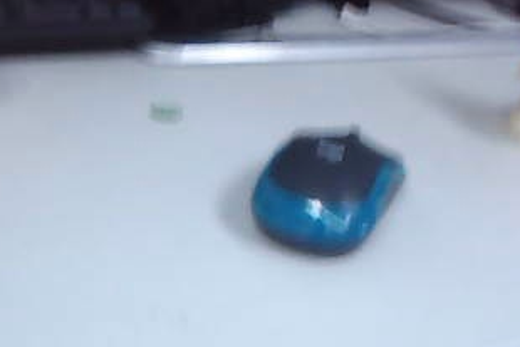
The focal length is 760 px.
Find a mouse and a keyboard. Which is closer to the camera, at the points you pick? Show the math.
Mouse: pixel (326, 188), depth ≈ 31.0 cm
Keyboard: pixel (15, 9), depth ≈ 44.9 cm
Depths: 31.0 < 44.9
Answer: mouse
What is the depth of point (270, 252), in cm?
32.2
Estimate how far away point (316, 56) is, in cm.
52.7
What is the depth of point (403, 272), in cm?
32.1
